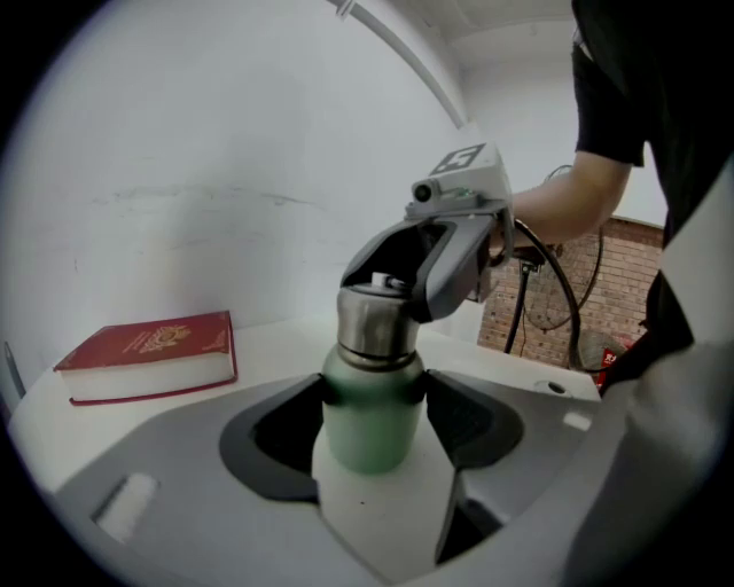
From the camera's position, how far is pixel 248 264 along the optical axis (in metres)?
0.33

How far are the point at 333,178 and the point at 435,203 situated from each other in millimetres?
390

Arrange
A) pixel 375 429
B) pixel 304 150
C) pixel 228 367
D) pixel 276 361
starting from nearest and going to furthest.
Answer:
1. pixel 375 429
2. pixel 228 367
3. pixel 276 361
4. pixel 304 150

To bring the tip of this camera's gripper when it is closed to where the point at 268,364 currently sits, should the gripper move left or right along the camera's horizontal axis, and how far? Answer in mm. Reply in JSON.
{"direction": "left", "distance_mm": 165}

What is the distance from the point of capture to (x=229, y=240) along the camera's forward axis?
11.44 inches

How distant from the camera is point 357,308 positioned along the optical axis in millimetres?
98

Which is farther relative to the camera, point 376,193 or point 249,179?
point 376,193

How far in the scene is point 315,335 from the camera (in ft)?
1.16

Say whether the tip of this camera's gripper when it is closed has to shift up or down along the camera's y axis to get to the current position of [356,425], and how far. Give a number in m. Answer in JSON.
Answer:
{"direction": "down", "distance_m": 0.033}

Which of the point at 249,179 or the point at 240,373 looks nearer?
the point at 240,373

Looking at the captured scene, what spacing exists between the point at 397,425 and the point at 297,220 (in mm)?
433

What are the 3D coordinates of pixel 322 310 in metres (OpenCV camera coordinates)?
(-0.130, 0.051, 0.481)

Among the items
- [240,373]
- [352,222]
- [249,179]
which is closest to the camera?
[240,373]

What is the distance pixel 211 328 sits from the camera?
21.6 cm

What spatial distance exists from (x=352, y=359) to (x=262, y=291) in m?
0.35

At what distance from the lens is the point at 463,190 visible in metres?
0.13

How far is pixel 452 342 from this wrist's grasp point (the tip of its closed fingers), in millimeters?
293

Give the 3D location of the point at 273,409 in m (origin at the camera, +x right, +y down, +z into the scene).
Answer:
(-0.042, 0.053, 0.063)

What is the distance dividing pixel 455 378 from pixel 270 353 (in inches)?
11.28

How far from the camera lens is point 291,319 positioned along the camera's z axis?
41.7cm

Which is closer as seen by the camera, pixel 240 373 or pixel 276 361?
pixel 240 373

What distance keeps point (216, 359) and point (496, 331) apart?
4.921 feet

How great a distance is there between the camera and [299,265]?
0.41 metres

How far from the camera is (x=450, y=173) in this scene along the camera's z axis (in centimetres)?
13.3

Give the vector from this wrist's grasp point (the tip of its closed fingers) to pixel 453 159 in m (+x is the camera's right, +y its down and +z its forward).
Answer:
(0.086, -0.199, 0.042)

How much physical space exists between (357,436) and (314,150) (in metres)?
0.55

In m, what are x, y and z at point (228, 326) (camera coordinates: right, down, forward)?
(-0.228, 0.056, 0.235)
